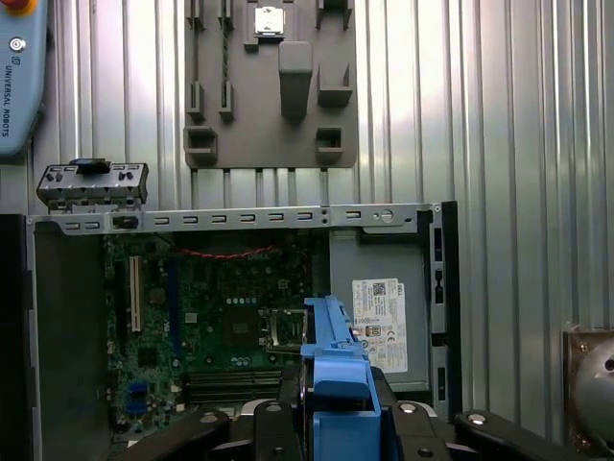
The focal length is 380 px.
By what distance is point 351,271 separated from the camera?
309 millimetres

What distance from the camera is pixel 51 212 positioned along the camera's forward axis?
0.332 m

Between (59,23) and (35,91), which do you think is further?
(59,23)

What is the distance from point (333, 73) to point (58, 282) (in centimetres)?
37.0

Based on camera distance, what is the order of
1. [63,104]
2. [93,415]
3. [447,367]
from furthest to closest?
[63,104]
[93,415]
[447,367]

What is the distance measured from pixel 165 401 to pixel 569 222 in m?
0.543

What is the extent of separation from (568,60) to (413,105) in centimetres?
21.1

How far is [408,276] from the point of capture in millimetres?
310

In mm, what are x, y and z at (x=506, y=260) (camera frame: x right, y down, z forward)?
(249, 32, 473)

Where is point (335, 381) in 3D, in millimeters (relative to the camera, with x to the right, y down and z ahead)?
(9, 46, 118)

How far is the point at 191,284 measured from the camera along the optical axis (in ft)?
1.454

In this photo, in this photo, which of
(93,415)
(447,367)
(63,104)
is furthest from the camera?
(63,104)

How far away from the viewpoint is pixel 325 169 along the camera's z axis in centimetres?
46.7

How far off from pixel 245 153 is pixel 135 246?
0.168 m

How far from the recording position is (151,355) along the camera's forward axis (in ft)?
1.444

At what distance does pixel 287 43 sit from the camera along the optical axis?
1.056 ft

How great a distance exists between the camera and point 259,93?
1.497 feet

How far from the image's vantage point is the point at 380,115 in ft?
1.538

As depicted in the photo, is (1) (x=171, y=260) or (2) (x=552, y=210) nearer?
(1) (x=171, y=260)

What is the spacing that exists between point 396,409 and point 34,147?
0.518 meters

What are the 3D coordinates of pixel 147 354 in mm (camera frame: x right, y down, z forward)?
(-187, 139, 440)

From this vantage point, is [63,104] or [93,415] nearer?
[93,415]

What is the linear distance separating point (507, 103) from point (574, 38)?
123 mm
